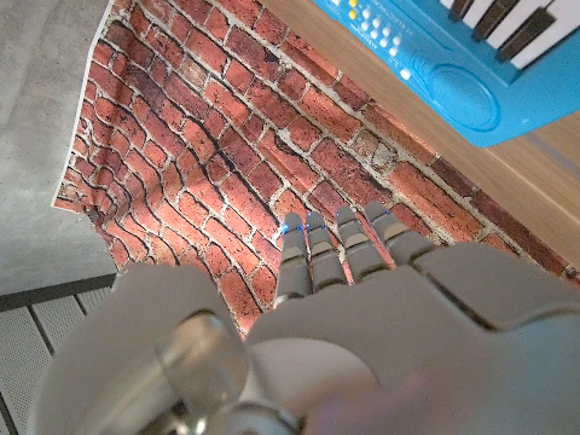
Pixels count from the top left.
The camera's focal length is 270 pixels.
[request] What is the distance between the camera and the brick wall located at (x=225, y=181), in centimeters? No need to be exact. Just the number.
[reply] 69
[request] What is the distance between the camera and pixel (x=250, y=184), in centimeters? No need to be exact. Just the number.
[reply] 66
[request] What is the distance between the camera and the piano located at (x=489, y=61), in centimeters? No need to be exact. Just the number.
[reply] 18
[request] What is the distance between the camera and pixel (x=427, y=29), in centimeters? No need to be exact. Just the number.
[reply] 19
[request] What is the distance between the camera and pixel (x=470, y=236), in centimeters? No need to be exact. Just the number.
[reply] 50
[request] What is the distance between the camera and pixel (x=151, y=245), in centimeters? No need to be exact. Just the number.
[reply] 87
